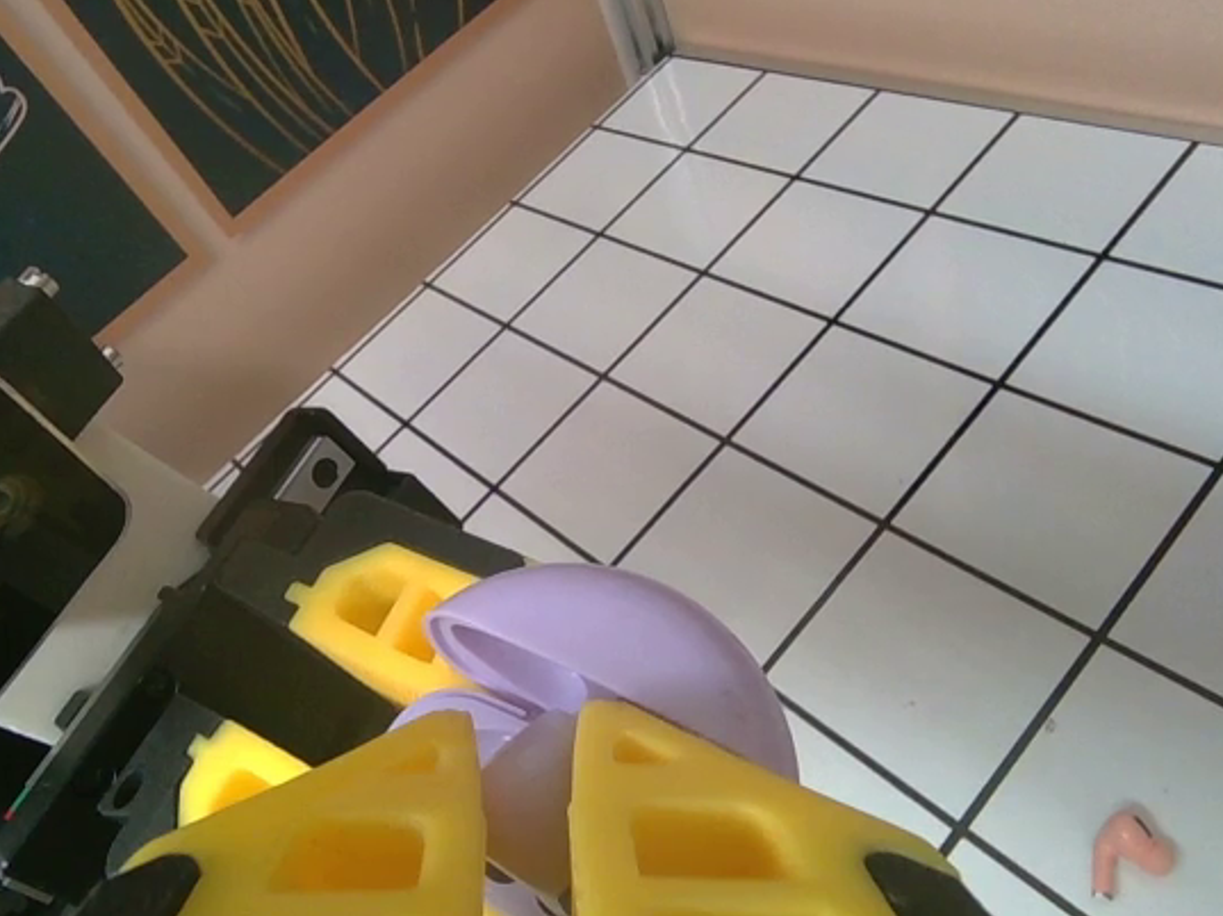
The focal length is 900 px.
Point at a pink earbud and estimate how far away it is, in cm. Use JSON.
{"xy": [1135, 846], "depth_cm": 31.8}
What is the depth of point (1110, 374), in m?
0.44
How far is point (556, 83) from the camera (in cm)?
79.5
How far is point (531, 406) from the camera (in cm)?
58.2
